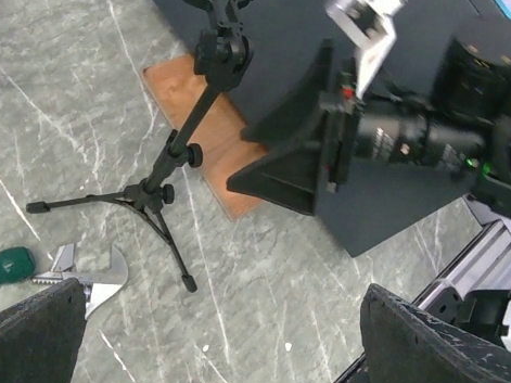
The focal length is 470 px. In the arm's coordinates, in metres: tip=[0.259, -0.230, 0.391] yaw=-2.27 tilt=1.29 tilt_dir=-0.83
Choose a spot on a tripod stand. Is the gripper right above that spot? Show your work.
Tripod stand: pixel (221, 50)
Spot straight below the gripper: (80, 374)
Offset right in the picture ≈ 0.022 m
Offset up in the picture ≈ 0.162 m
Picture right, in the arm's axes = (cos(yaw), sin(yaw)) = (cos(-2.27), sin(-2.27)) = (-0.644, -0.765)
Picture up, in the arm's axes = (-sin(yaw), cos(yaw)) = (0.765, -0.644)
Move = offset right × picture right + offset up × picture up = 0.022 × (-0.644, -0.765) + 0.162 × (0.765, -0.644) = (0.110, -0.121) m
Target = tip + move = (0.259, -0.230) + (0.110, -0.121) = (0.369, -0.351) m
Length of the move = √(0.110² + (-0.121)²) = 0.164 m
Lined up (within 0.02 m)? 0.164 ≥ 0.02, so no
